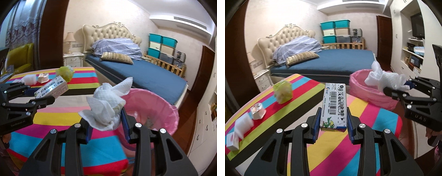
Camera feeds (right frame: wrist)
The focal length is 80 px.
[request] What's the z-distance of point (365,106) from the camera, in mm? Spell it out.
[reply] two hundred thirty-six millimetres
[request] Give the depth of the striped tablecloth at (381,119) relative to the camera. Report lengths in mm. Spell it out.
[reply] one hundred ninety millimetres
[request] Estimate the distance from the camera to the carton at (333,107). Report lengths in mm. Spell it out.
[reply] one hundred nine millimetres
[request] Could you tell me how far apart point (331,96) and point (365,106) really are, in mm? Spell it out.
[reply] one hundred fifty-seven millimetres
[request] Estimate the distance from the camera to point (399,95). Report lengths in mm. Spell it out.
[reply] one hundred eleven millimetres
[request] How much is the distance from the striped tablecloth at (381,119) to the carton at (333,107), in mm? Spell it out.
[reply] one hundred sixty-one millimetres
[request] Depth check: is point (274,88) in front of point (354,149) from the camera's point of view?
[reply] no
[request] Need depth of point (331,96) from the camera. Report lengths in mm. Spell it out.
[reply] one hundred twenty-one millimetres
